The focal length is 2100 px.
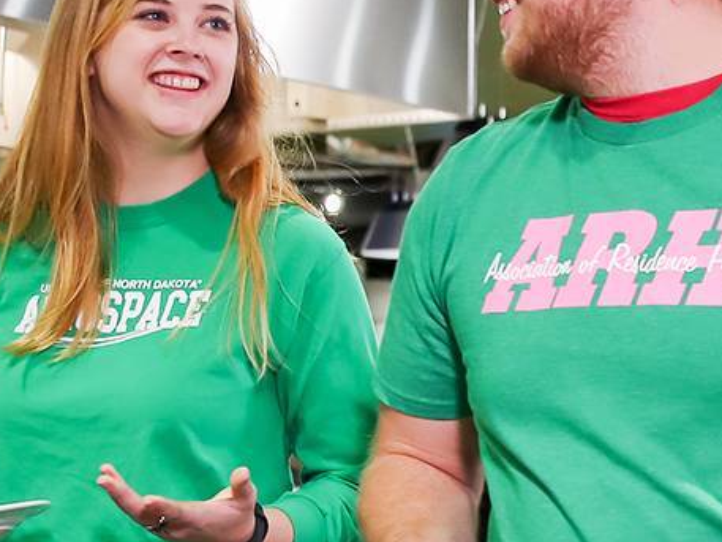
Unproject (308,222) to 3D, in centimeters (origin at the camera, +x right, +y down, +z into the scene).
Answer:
(-5, -5, 223)

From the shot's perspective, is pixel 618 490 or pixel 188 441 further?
pixel 188 441

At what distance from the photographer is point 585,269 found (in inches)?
59.6

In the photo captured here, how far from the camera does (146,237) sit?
2.21m

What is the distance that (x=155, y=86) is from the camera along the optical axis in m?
2.18

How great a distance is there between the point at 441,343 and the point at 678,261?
0.29 metres

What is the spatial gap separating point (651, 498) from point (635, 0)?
374mm

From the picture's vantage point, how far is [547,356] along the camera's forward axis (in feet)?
5.00

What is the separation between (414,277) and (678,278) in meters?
0.29

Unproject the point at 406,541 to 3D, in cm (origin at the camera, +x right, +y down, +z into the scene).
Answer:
(4, 21, 168)

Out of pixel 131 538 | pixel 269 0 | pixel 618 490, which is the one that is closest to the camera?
pixel 618 490

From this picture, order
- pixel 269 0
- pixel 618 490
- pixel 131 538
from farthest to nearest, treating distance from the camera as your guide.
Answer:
1. pixel 269 0
2. pixel 131 538
3. pixel 618 490

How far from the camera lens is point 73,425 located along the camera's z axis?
2108 millimetres

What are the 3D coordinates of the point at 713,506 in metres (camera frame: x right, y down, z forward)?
(0.25, 0.17, 1.47)

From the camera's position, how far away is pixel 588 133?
1603 mm

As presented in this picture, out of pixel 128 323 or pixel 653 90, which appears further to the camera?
pixel 128 323

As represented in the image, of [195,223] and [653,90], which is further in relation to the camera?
[195,223]

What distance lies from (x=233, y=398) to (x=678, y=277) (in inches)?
29.2

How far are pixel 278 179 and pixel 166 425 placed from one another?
0.31 m

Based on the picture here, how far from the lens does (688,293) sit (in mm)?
1464

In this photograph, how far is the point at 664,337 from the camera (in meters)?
1.46

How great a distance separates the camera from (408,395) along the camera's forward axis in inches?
68.6

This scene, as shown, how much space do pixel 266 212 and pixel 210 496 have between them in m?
0.29
